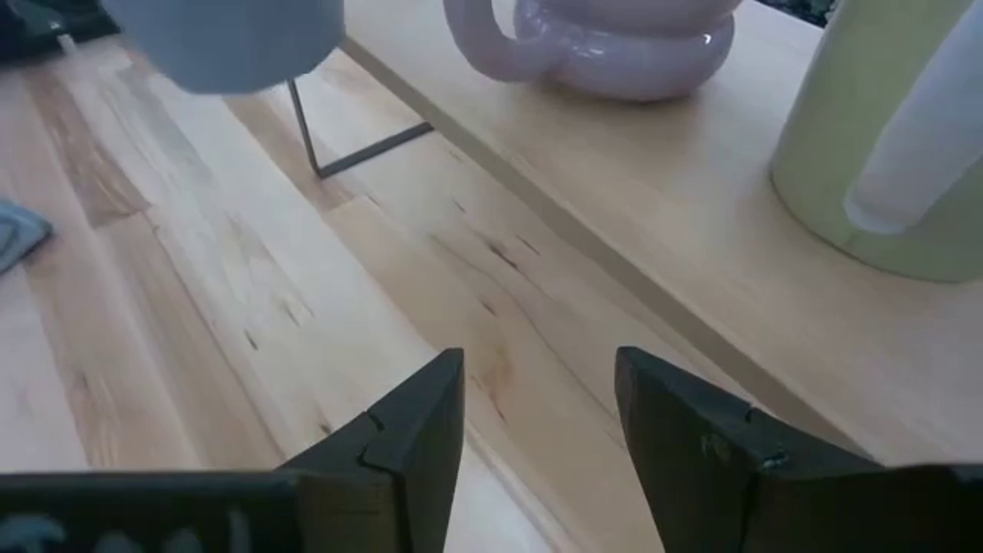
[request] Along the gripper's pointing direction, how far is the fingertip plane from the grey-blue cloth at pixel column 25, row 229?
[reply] 22.5 cm more.
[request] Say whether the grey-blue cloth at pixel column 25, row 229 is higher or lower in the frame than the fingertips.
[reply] The grey-blue cloth at pixel column 25, row 229 is higher in the frame.
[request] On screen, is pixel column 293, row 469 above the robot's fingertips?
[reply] No.
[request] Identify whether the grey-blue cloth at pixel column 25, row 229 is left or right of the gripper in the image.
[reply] Hmm, left.
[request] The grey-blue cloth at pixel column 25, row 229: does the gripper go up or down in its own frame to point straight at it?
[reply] Go down.
